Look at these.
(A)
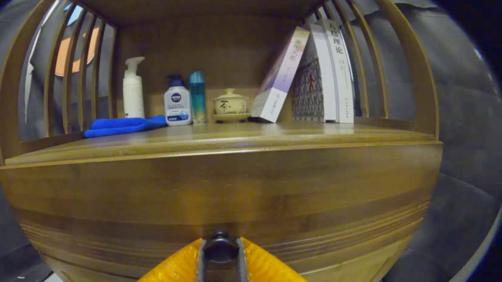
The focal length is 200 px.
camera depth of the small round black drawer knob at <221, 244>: 11.8 centimeters
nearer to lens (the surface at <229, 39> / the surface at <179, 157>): the surface at <179, 157>
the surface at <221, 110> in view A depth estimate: 44.9 centimeters
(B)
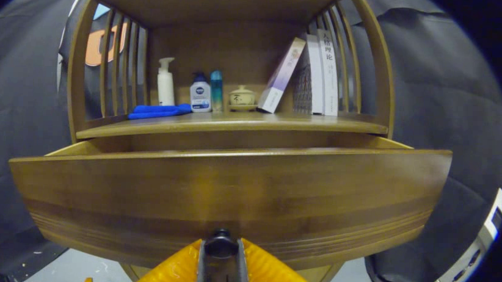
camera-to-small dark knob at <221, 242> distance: 11.2 centimeters
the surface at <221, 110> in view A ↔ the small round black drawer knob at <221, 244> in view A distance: 37.3 centimeters
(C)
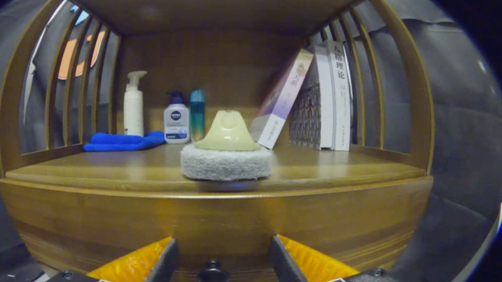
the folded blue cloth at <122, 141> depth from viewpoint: 34.4 centimeters
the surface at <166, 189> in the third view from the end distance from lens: 12.7 centimeters
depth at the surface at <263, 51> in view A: 51.6 centimeters
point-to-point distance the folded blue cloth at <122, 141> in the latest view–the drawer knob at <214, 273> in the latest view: 35.0 centimeters
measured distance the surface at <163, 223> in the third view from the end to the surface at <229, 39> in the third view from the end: 55.3 centimeters
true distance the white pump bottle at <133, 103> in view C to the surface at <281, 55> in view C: 44.2 centimeters
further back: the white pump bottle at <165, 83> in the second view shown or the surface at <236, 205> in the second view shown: the white pump bottle at <165, 83> in the second view shown
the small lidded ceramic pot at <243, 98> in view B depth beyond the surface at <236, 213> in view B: 41.0 centimeters
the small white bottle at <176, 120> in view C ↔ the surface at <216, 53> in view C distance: 25.8 centimeters
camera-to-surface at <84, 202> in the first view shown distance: 11.7 centimeters
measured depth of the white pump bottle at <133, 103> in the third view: 41.2 centimeters
